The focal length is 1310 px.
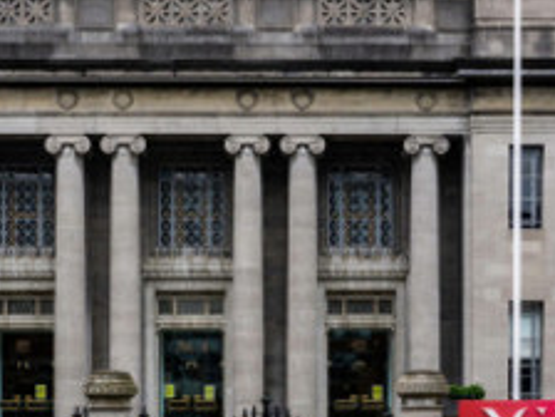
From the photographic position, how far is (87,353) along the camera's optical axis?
35675mm

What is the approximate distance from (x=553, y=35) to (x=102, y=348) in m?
14.9

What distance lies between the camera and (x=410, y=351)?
36487mm

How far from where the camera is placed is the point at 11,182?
36587 mm

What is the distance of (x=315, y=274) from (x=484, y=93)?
21.6ft

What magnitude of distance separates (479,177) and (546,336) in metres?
4.53

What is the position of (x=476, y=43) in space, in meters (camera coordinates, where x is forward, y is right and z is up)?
(35.23, 5.29, 4.40)

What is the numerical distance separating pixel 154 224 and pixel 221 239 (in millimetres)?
1937

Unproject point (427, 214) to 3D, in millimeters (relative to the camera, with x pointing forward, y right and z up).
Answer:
(35604, 3995, -154)

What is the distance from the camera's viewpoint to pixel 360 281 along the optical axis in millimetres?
37111

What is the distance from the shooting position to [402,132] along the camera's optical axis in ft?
116

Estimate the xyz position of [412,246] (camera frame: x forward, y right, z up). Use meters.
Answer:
(35.83, 3.62, -1.02)

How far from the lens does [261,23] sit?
35.2 meters

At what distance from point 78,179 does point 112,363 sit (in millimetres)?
5008

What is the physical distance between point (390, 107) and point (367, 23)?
93.0 inches

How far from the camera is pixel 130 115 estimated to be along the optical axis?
1374 inches

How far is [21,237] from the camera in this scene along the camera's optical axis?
120 ft

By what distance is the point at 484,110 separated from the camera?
3526 cm
